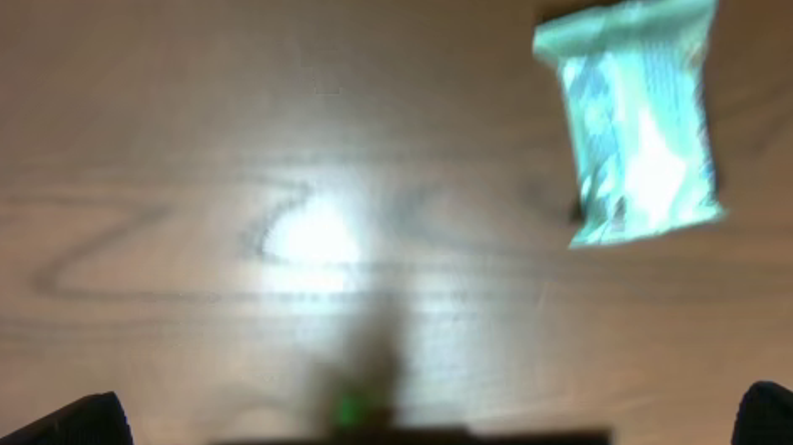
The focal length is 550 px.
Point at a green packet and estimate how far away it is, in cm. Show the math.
Position in the image: (624, 51)
Opposite edges: (625, 2), (669, 228)
Span in the image = sqrt((669 - 625)^2 + (228 - 2)^2) = 230 px
True span: about 11.6 cm
Distance from the camera = focal length * true span / span in the image = 550 * 11.6 / 230 = 27.7 cm
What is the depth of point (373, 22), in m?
0.275
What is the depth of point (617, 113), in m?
0.264
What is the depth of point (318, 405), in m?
0.387
